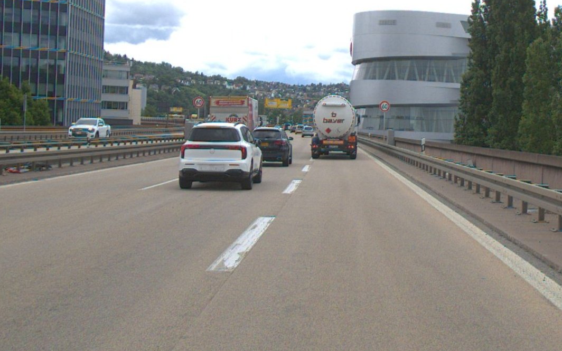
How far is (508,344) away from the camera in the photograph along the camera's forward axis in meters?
6.21

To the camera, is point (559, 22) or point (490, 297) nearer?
point (490, 297)

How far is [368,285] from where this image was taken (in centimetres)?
864

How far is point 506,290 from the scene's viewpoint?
329 inches

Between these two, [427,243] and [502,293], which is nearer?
[502,293]

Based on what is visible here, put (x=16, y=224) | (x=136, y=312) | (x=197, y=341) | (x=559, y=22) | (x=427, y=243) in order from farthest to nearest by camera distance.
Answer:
1. (x=559, y=22)
2. (x=16, y=224)
3. (x=427, y=243)
4. (x=136, y=312)
5. (x=197, y=341)

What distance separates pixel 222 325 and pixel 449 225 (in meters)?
8.20

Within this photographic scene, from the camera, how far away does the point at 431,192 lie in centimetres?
2206

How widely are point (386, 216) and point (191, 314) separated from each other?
894 centimetres

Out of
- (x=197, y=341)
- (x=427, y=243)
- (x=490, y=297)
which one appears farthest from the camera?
(x=427, y=243)

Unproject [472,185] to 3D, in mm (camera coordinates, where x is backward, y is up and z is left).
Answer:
(-22118, -244, -5033)

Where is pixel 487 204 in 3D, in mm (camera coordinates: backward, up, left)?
(-17416, -585, -4273)

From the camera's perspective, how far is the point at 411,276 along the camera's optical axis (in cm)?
915

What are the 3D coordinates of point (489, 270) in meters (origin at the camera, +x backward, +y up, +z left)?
(-9.60, -1.03, -2.37)

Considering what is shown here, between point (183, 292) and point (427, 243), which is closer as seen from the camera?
point (183, 292)

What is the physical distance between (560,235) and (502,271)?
3073 mm

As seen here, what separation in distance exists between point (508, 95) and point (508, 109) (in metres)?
1.12

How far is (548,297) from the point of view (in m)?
8.00

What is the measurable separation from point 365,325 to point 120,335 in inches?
74.5

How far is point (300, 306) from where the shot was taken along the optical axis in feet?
25.0

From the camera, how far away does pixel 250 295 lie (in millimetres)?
8142

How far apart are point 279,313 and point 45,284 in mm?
2683

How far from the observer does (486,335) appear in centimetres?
654
